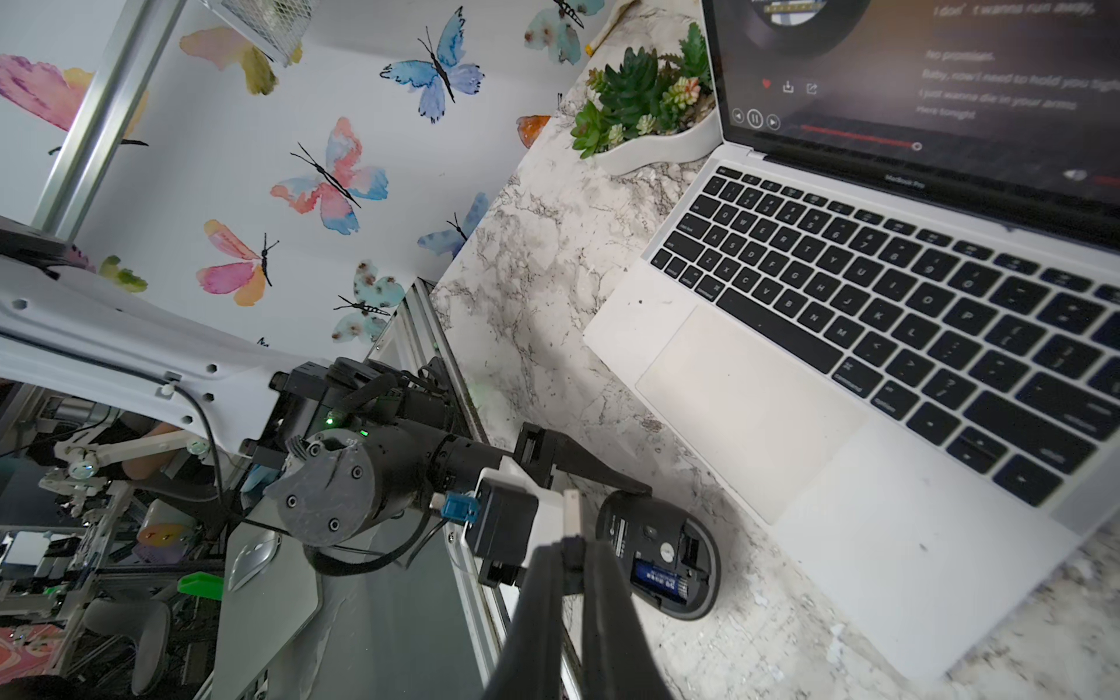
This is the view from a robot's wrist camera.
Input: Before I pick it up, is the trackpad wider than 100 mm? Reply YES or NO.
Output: NO
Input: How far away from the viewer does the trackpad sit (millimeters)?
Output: 265 mm
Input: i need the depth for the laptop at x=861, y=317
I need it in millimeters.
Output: 244 mm
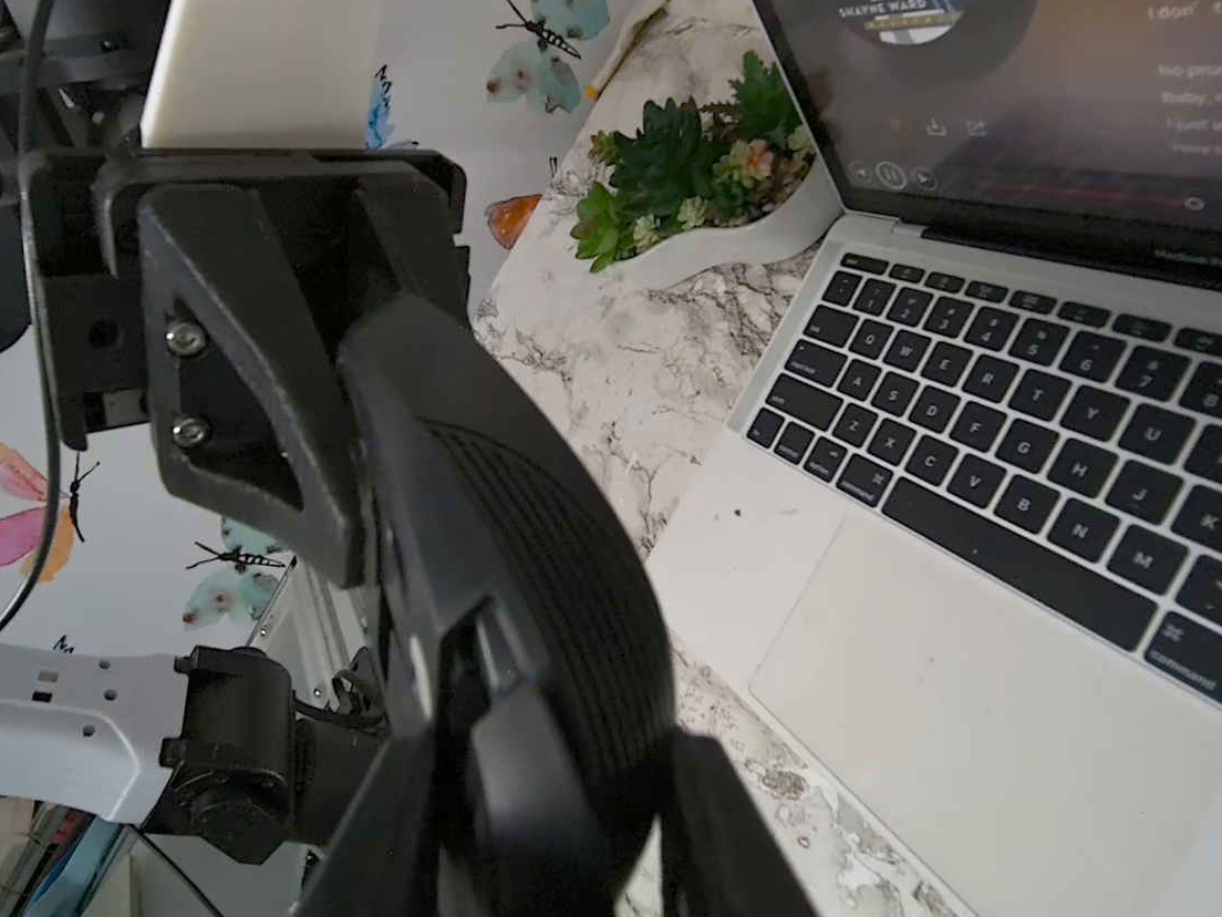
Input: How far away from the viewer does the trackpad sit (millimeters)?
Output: 235 mm
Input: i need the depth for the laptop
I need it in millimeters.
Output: 241 mm
